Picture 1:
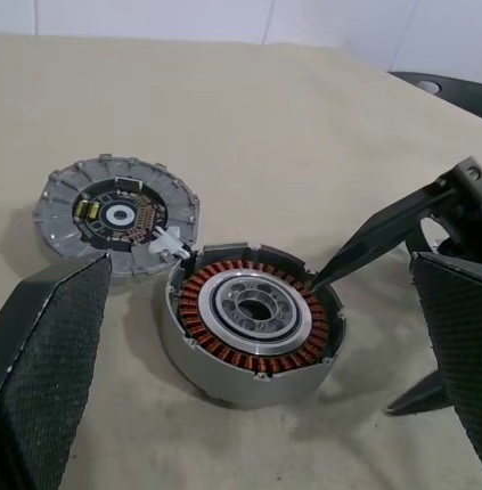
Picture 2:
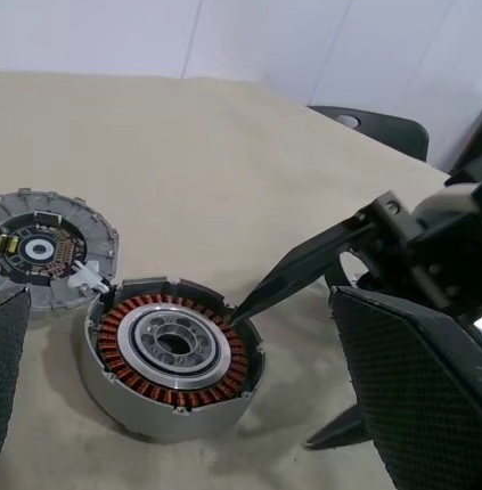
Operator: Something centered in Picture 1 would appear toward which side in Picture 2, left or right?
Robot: left
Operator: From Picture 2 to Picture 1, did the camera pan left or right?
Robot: left
